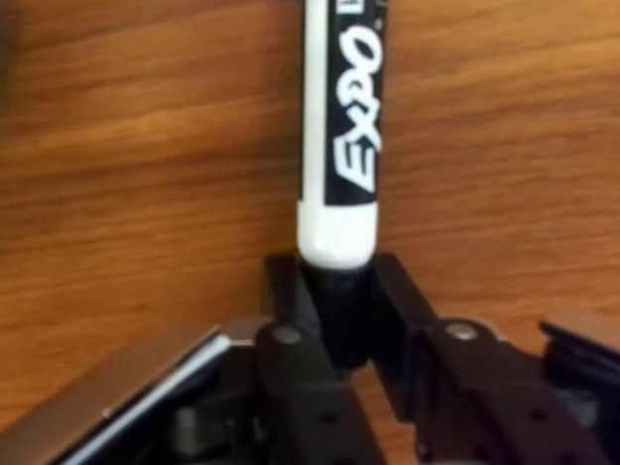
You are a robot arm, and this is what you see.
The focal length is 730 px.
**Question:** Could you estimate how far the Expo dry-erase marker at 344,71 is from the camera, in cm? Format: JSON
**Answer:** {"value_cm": 14.8}

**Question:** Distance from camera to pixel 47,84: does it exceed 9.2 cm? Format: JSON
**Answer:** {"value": true}

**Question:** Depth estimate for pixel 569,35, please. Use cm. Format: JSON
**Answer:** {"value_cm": 17.3}

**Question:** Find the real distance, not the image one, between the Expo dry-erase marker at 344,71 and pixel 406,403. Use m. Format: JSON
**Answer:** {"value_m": 0.066}

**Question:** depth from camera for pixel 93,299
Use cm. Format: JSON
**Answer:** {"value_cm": 18.7}

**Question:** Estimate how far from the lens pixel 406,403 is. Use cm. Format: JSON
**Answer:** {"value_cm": 14.0}

